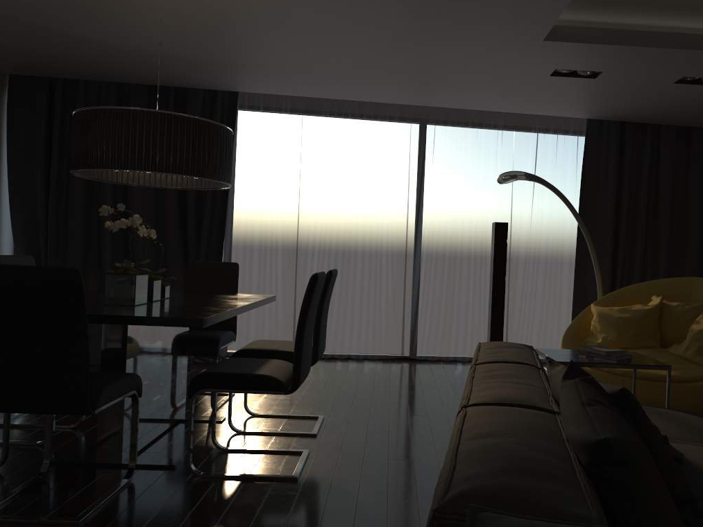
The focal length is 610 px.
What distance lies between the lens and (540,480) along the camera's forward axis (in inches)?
40.7

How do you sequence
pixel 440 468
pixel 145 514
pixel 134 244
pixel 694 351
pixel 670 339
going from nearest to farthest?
pixel 145 514, pixel 440 468, pixel 694 351, pixel 670 339, pixel 134 244

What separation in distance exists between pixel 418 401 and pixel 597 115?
3.25 metres

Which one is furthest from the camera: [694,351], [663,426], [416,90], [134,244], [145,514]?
[134,244]

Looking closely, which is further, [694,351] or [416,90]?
[416,90]

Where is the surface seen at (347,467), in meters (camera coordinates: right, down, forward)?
(-0.02, 1.01, 3.07)

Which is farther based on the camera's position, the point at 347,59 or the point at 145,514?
the point at 347,59

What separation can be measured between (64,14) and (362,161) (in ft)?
9.57

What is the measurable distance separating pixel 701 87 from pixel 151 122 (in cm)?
404

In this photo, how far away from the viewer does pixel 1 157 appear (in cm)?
588

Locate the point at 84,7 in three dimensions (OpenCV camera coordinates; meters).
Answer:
(-1.62, -1.57, 3.93)

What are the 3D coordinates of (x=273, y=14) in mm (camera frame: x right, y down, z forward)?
(-471, -1519, 3777)

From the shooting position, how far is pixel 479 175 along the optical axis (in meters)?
6.27

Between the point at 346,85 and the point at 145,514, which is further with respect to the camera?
the point at 346,85

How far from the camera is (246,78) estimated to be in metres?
5.23

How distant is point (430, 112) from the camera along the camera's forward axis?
6214 millimetres

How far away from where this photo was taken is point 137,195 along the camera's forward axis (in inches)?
233

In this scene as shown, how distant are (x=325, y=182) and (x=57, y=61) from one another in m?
2.47

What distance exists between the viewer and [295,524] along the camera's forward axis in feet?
7.93

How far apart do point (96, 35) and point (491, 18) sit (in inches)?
108

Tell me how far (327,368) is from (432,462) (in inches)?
104

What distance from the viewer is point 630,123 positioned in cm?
587

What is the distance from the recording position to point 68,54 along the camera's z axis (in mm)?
4948
